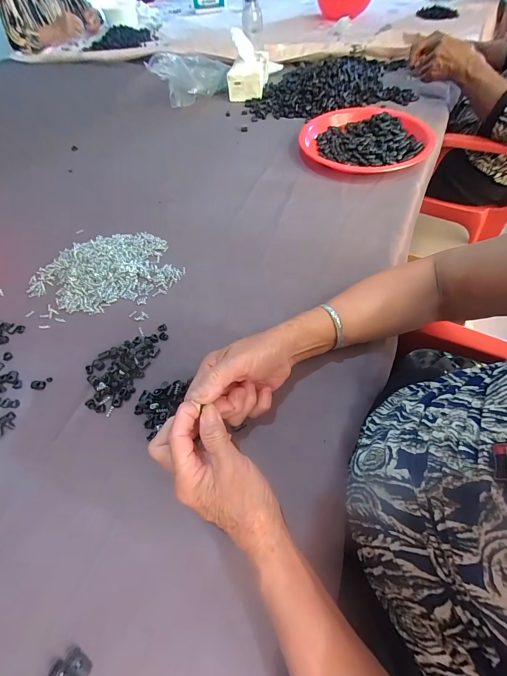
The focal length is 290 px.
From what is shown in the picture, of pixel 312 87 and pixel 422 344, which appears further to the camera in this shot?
pixel 312 87

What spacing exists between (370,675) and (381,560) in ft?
0.28

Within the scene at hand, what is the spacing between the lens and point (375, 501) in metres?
0.28

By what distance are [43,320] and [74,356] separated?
93 millimetres

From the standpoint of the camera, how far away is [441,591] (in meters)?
0.23

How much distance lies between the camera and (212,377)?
246mm

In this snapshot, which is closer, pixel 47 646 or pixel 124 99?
pixel 47 646

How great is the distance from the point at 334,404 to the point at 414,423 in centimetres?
8.0

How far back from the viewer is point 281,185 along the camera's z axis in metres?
0.58

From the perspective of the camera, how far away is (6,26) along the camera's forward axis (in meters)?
1.23

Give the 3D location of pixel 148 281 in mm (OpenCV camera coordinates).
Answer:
(-165, -88, 450)

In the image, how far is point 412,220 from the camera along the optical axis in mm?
499

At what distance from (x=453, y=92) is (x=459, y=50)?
115 millimetres

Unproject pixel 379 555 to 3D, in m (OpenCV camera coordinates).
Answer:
(0.120, 0.207, 0.274)

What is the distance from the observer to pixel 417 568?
0.24 m

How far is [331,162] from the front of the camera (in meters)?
0.55

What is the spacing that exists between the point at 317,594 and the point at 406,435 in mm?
162

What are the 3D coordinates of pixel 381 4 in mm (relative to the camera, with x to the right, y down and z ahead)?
(596, -1558, 1343)

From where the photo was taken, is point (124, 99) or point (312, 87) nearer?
point (312, 87)

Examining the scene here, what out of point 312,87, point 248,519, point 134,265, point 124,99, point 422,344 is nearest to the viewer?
point 248,519

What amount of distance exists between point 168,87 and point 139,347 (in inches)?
30.15

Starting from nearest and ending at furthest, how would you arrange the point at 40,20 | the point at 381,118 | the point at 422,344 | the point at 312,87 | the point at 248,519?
the point at 248,519
the point at 422,344
the point at 381,118
the point at 312,87
the point at 40,20

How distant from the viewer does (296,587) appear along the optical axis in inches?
8.30
